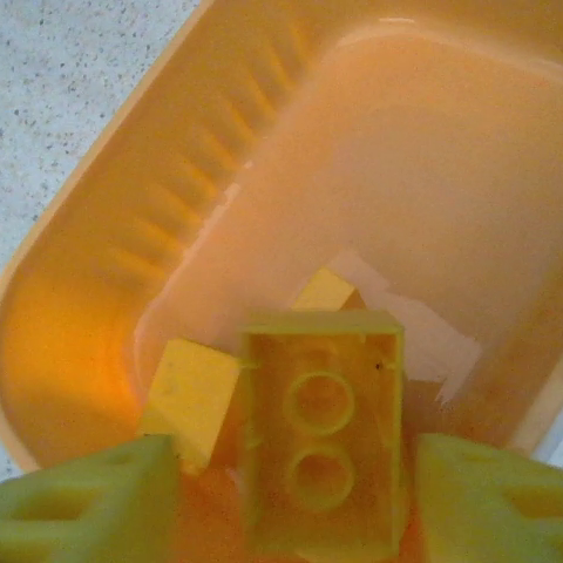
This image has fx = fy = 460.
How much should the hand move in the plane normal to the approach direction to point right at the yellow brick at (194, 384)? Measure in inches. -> left 1 inch / down 1 inch
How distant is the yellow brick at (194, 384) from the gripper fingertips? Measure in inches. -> 3 inches
